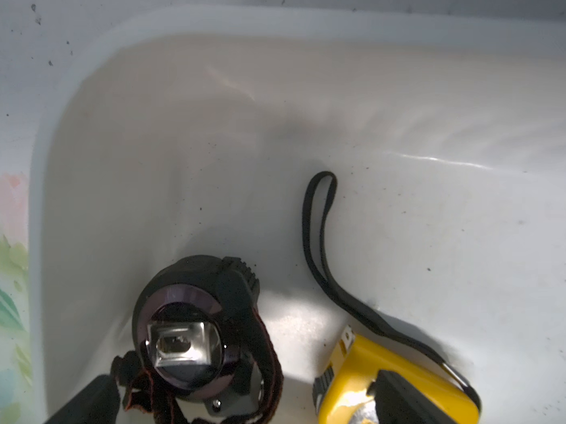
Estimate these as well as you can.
Q1. How far into the scene is pixel <187, 241>, counting from the camera?
A) 40.6 cm B) 13.4 cm C) 23.3 cm D) 7.7 cm
A1. B)

Q2. Under 6 cm from the camera, pixel <561, 215>?
A) No B) Yes
A2. A)

Q3. Is pixel <479, 209> less than 6 cm from the camera?
A) No B) Yes
A3. A)

Q4. Estimate the camera's range to pixel <380, 286>.
A) 13.3 cm B) 8.8 cm C) 19.9 cm
A4. A)

